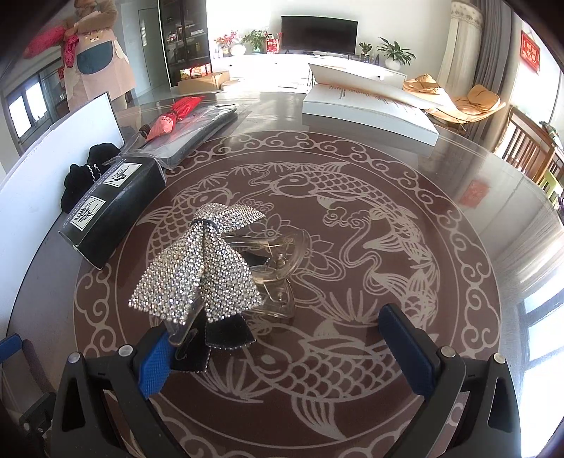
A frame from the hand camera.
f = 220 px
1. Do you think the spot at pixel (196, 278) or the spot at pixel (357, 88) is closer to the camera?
The spot at pixel (196, 278).
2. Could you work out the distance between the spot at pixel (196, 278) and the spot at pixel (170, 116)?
25.0 cm.
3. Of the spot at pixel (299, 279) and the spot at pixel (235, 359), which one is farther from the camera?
The spot at pixel (299, 279).
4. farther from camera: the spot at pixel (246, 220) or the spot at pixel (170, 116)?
The spot at pixel (170, 116).
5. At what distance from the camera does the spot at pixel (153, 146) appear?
20.8 cm.
